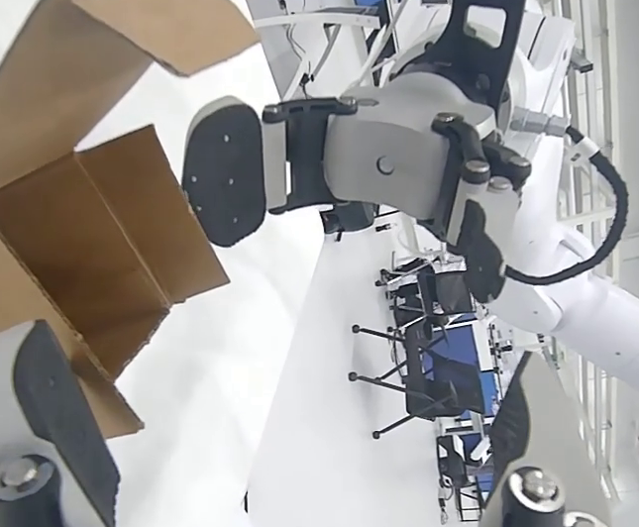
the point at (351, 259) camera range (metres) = 3.69
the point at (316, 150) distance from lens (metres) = 0.22
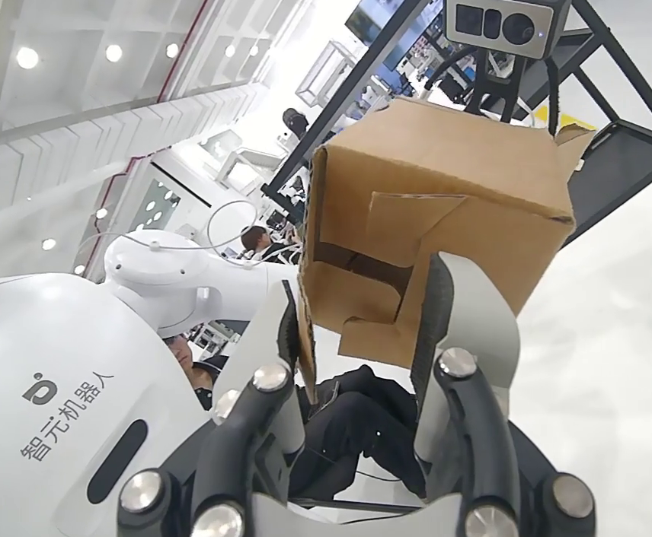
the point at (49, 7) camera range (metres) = 3.30
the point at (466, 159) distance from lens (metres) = 0.13
